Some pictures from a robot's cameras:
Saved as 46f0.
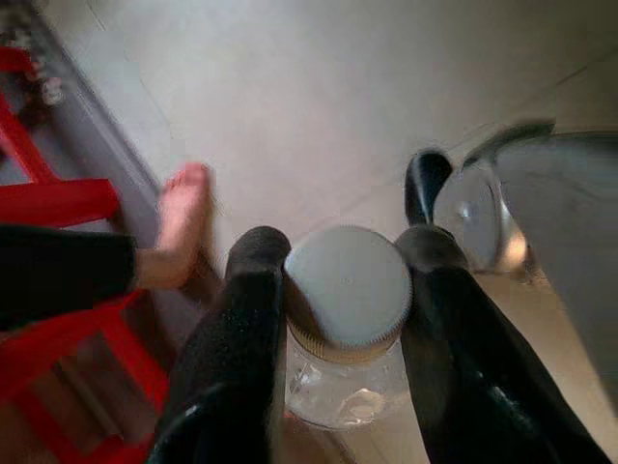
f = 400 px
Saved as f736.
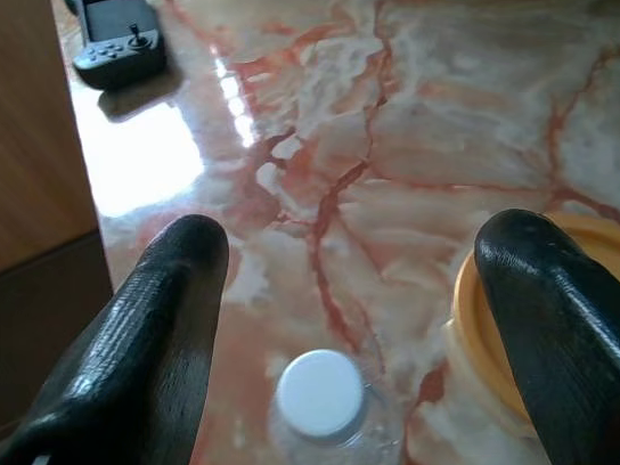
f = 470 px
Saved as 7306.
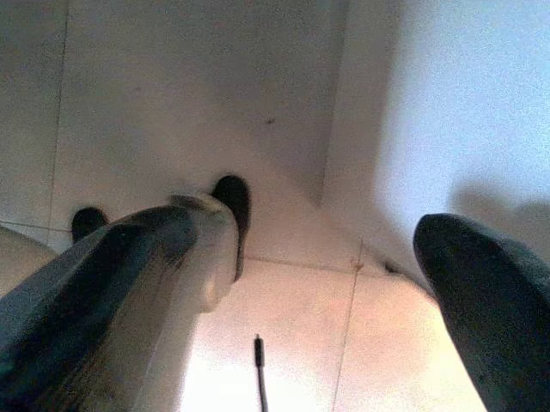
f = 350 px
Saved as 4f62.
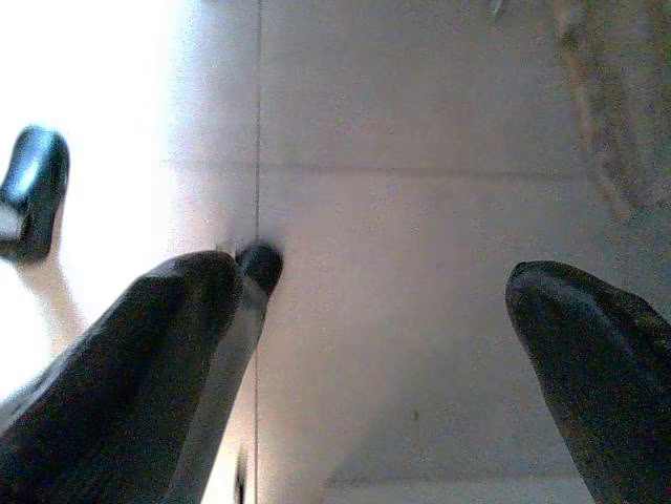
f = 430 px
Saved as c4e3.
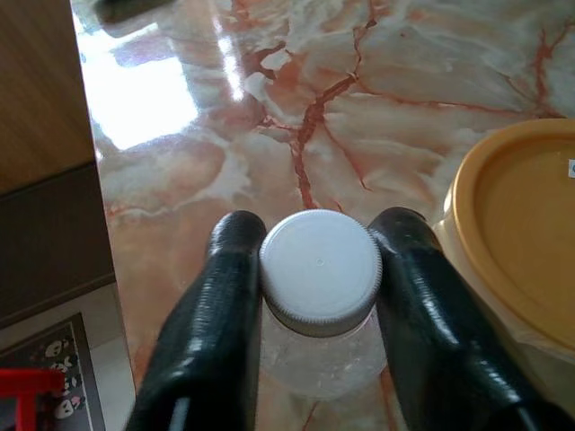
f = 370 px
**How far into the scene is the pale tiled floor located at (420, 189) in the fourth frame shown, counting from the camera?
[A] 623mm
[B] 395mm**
[A] 623mm

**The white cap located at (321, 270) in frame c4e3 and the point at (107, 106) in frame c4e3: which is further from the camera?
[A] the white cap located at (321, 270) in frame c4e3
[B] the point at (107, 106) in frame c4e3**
[B] the point at (107, 106) in frame c4e3

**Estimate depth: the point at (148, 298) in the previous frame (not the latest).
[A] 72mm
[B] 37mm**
[A] 72mm

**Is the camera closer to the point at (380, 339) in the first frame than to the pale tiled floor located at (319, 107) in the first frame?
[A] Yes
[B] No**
[A] Yes

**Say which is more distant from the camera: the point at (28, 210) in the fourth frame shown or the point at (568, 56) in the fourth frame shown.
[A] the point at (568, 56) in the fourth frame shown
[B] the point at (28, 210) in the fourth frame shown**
[A] the point at (568, 56) in the fourth frame shown

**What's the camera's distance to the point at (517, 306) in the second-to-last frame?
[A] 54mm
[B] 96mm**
[B] 96mm

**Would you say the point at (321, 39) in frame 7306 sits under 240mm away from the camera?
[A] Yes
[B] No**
[B] No

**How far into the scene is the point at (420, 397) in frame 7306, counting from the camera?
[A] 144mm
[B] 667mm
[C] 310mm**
[B] 667mm

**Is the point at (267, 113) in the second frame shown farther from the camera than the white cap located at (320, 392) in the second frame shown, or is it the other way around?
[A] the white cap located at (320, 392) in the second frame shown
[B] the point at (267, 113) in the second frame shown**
[B] the point at (267, 113) in the second frame shown

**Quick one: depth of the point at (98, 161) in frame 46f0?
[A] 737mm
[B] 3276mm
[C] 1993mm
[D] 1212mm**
[A] 737mm

